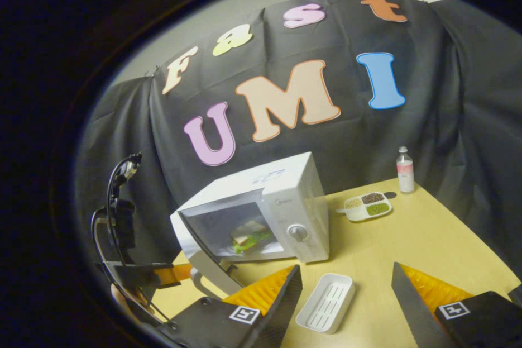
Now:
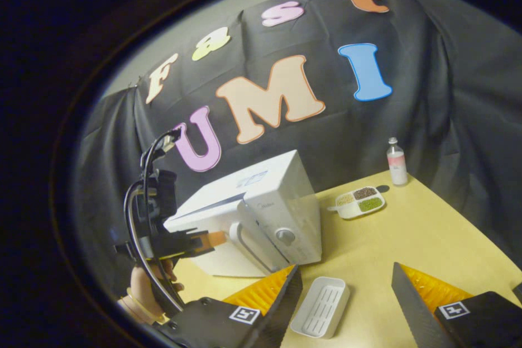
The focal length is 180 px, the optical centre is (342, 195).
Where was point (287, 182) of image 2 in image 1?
[304, 181]
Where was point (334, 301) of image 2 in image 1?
[340, 298]
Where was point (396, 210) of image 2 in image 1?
[402, 216]
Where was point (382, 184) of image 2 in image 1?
[390, 191]
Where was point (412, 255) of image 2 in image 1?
[415, 258]
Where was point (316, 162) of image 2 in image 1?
[328, 166]
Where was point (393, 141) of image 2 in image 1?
[403, 149]
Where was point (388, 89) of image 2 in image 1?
[402, 99]
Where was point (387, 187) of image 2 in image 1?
[394, 194]
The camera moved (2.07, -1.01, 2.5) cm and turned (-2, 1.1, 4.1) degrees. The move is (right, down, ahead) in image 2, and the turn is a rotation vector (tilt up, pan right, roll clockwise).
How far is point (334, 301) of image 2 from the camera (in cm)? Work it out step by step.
Same point in image 1: (340, 298)
Lens distortion: too large to triangulate
Depth ≈ 30.7 cm
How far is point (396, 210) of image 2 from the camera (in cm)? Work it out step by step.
Same point in image 1: (402, 216)
Lens distortion: small
Corrected for the turn = (402, 216) rotated by (2, -1.1, -4.1) degrees = (399, 205)
Parallax in y = 205 − 210 = -5 px, too small to triangulate
Depth ≈ 52.4 cm
